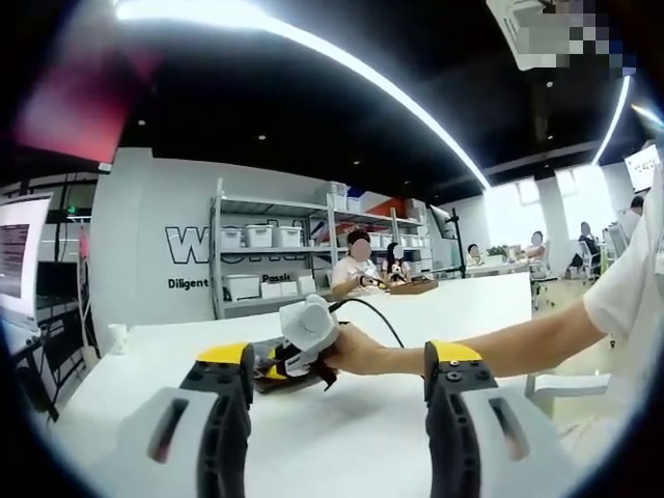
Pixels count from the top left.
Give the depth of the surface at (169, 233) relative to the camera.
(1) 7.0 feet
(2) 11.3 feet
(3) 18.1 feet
1
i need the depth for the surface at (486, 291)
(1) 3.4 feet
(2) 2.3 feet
1
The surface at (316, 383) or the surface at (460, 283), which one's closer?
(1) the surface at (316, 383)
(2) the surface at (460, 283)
1
